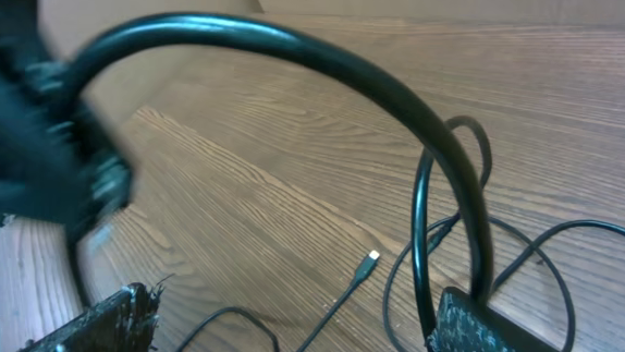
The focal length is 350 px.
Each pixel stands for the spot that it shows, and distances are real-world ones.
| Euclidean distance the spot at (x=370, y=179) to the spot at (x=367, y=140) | 6.8 cm. |
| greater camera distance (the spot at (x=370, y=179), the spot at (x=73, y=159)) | The spot at (x=370, y=179). |
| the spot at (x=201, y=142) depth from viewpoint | 62.5 cm. |
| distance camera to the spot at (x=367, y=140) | 47.1 cm. |
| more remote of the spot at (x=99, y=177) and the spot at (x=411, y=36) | The spot at (x=411, y=36). |
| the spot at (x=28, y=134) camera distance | 6.2 cm. |
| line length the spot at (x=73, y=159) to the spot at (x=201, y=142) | 58.2 cm. |
